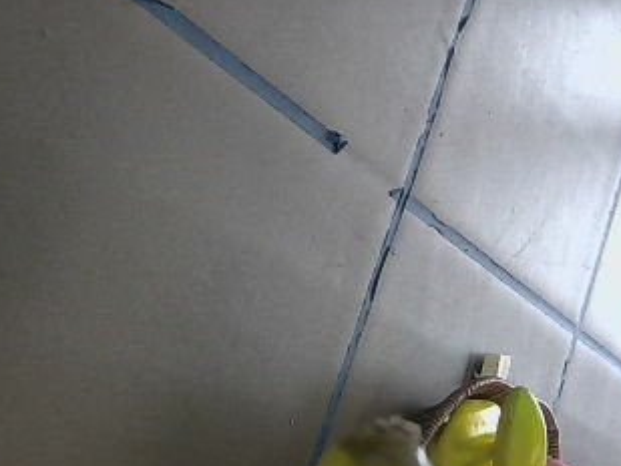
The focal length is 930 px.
The Euclidean distance from the surface at column 266, row 258 to the surface at column 65, row 350 measures 0.143m.
The Euclidean distance from the surface at column 163, row 189 to the surface at column 197, row 67 measures 0.064m.
The Euclidean distance from the surface at column 591, row 113 to the surface at column 87, row 207 measures 0.604m.
